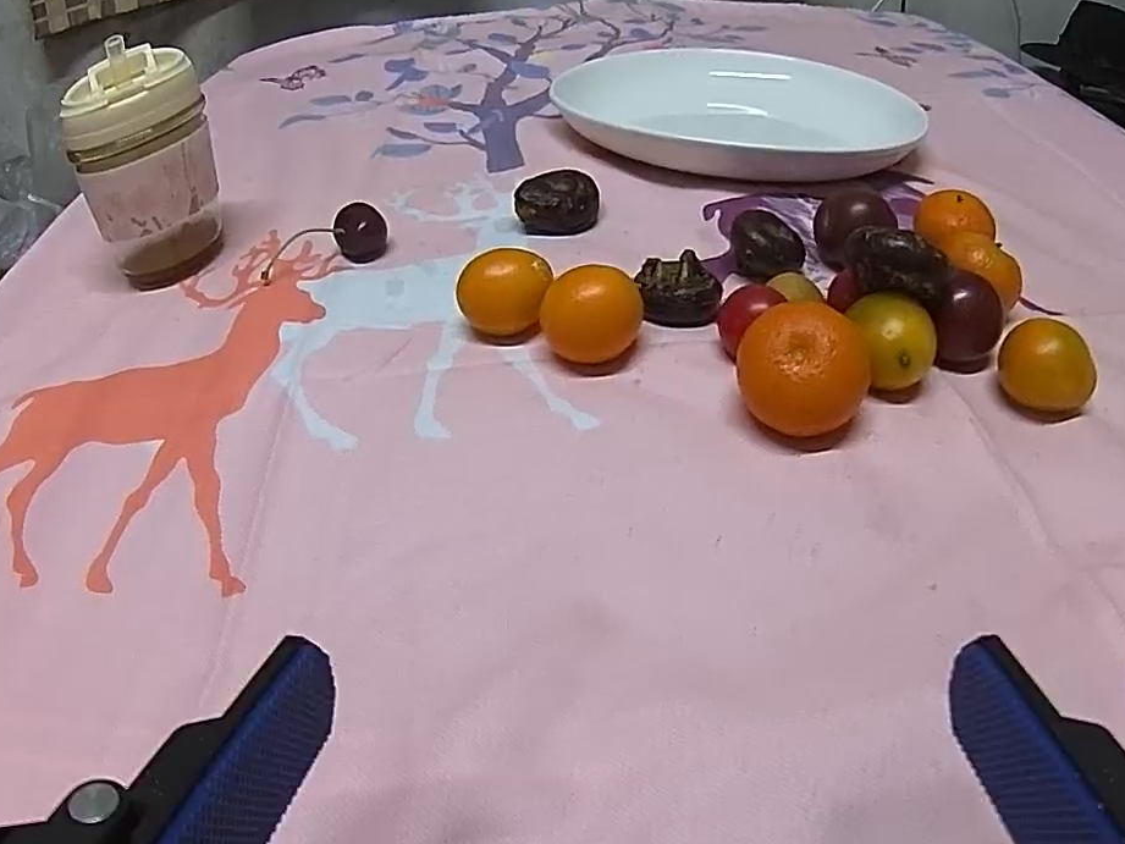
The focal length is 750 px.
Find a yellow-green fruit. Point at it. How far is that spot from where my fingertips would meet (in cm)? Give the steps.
Where the fingertips would meet: pixel (636, 632), depth ≈ 13.1 cm
Yellow-green fruit: pixel (894, 338), depth ≈ 25.5 cm
Forward = object depth - fingertip depth = 25.5 - 13.1 = 12.4 cm
Right of the fingertips ≈ 9.1 cm
Down from the fingertips ≈ -6.9 cm
Straight-line distance = sqrt(forward^2 + right^2 + down^2) = sqrt(12.4^2 + 9.1^2 + (-6.9)^2) = 16.9 cm
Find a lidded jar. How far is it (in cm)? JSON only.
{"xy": [143, 171], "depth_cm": 30.4}
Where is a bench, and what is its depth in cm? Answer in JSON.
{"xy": [528, 672], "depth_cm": 18.3}
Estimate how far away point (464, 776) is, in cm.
15.8
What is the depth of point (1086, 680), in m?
0.167
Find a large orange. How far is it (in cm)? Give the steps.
Position in the image: (805, 369)
Edge pixels: (799, 301), (808, 436)
Apparent span = sqrt((808 - 799)^2 + (436 - 301)^2) = 135 px
Real span ≈ 4.5 cm
Depth = focal length * real span / apparent span = 750 * 4.5 / 135 = 25.0 cm
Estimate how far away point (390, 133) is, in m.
0.496
